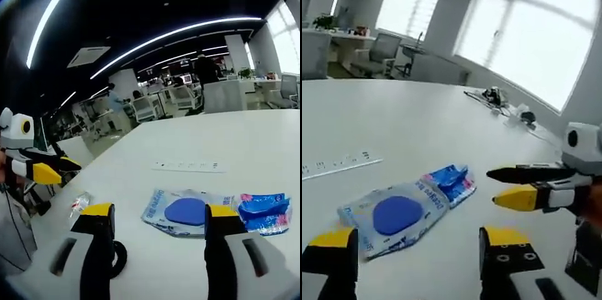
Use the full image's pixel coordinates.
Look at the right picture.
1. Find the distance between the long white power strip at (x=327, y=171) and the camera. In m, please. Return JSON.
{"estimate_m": 0.364}
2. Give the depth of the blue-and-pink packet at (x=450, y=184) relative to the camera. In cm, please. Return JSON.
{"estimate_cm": 47.3}
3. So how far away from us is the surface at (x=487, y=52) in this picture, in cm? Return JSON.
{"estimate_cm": 232.7}
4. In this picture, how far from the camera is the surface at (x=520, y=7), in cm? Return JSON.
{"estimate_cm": 186.7}
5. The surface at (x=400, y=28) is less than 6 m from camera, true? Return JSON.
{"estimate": true}
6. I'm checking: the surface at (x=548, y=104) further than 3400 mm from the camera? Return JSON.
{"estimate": false}
